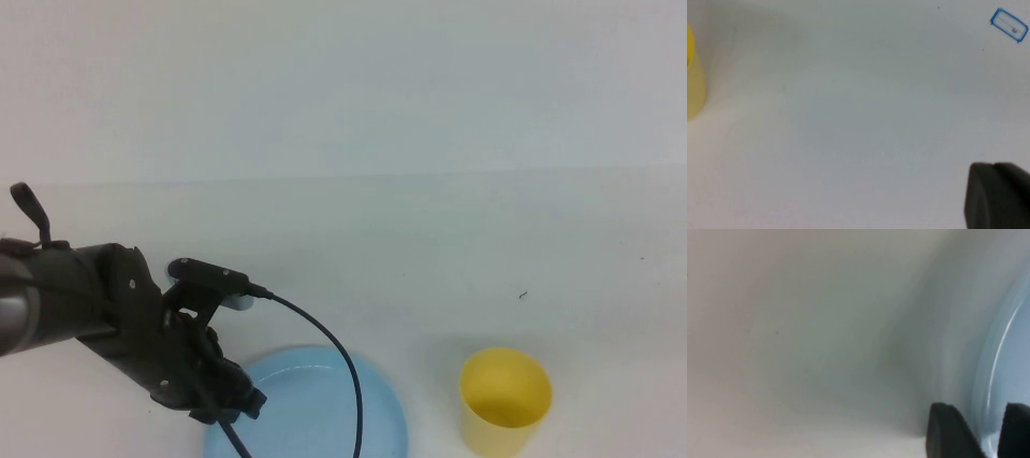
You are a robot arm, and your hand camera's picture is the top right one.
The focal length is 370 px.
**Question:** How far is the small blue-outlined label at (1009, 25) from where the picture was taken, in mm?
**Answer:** Roughly 392 mm from the viewpoint.

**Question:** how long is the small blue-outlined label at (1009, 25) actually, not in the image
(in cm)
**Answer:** It comes to about 4.0 cm.

